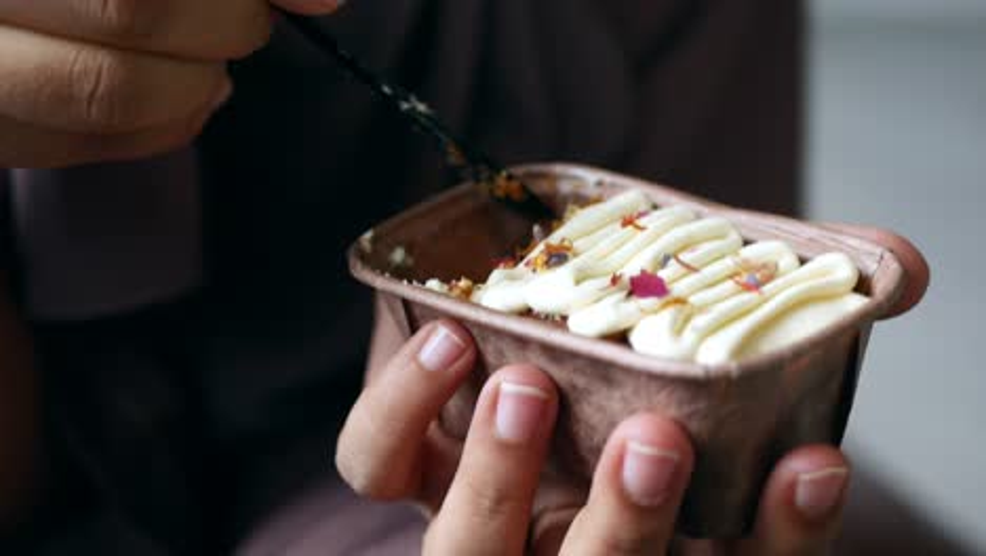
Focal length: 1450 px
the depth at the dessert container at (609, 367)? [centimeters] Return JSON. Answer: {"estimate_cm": 23.9}
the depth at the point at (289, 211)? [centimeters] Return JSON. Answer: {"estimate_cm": 37.1}
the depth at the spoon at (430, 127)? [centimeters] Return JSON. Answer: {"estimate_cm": 30.5}
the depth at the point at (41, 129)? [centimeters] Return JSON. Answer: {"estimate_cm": 27.7}
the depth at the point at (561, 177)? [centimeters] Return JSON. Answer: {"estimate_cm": 31.6}
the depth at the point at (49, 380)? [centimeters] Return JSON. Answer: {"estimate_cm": 33.5}
